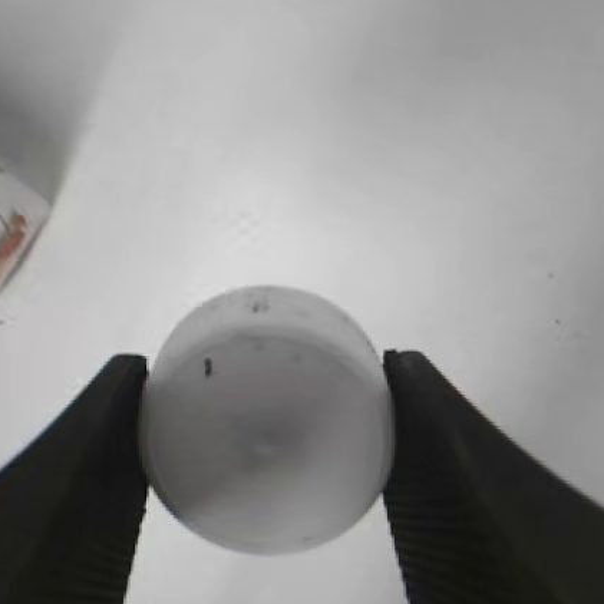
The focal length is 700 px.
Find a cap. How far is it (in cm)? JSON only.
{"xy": [267, 436], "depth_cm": 9.9}
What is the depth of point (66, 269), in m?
0.269
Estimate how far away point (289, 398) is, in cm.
9.8
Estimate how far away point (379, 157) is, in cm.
24.2
